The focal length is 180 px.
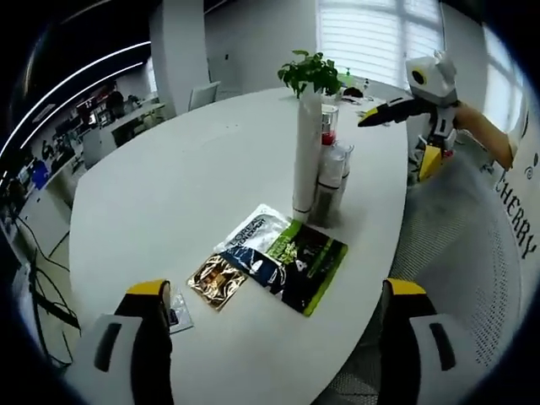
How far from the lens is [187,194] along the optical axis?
0.339m

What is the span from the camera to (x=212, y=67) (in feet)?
8.586

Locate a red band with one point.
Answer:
(327, 138)

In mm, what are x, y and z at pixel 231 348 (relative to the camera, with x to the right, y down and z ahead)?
(-48, 164, 147)

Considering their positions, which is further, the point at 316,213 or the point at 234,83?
the point at 234,83

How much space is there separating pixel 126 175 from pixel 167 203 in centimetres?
29.0

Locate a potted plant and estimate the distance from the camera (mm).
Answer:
[310,72], 759 mm

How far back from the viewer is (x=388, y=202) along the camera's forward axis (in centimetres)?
30.4

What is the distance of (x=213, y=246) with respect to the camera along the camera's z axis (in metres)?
0.249

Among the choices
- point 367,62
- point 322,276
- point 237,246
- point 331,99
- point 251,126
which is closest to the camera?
point 322,276

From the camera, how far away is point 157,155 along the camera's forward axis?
493 millimetres

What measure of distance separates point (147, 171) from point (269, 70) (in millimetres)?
2716

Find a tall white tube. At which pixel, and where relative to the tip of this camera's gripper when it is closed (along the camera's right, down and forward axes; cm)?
(307,152), offset (3.9, -10.5, 6.2)

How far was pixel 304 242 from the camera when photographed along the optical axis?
9.75 inches

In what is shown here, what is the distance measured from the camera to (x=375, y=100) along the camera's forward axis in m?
1.212

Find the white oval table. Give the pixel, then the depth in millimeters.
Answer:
(169, 194), 341 millimeters

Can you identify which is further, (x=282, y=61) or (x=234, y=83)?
(x=234, y=83)

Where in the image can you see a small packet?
(177,314)

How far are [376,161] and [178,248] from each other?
495 mm

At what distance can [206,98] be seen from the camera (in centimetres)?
112.1

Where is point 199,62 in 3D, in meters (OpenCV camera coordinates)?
(-1.180, -2.219, 1.982)

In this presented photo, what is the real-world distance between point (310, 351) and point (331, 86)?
114.6 centimetres
